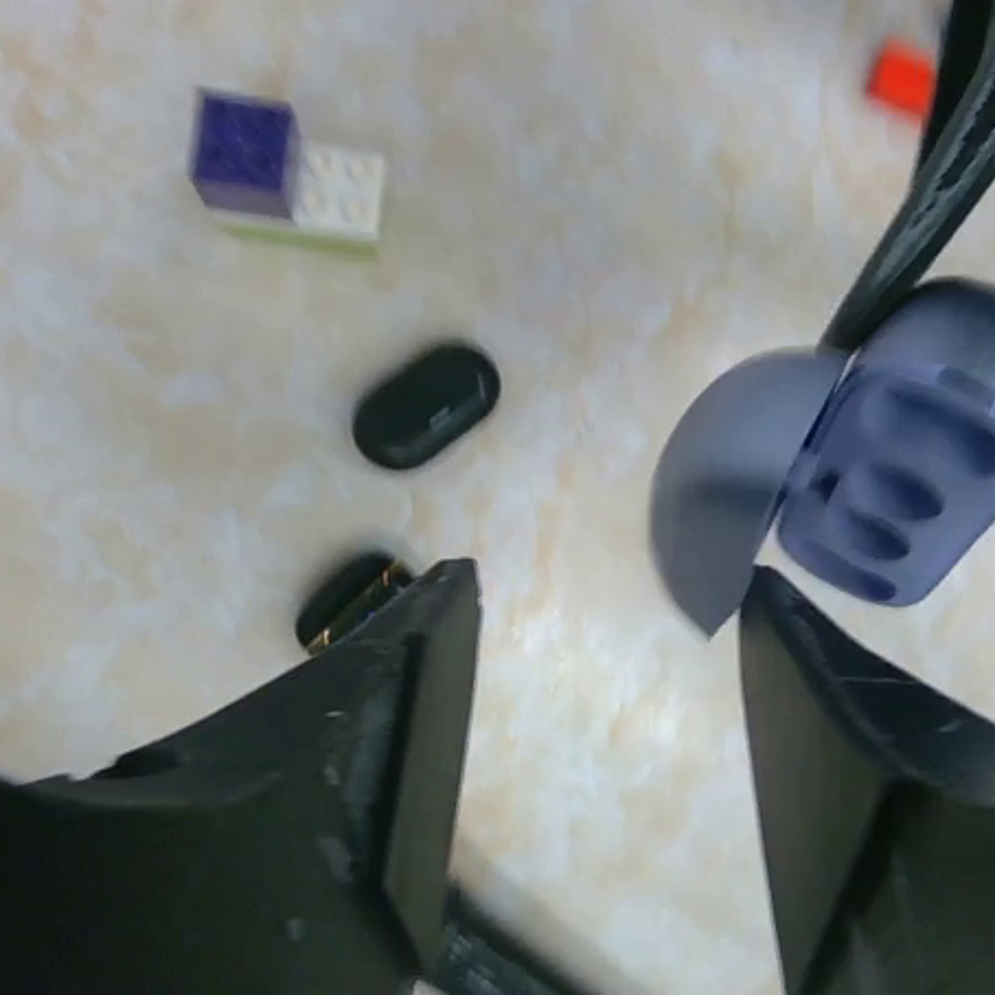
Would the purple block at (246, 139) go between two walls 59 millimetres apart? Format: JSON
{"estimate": true}
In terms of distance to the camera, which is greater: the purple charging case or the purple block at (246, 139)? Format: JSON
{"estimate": "purple block"}
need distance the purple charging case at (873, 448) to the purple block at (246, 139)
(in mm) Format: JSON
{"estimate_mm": 285}
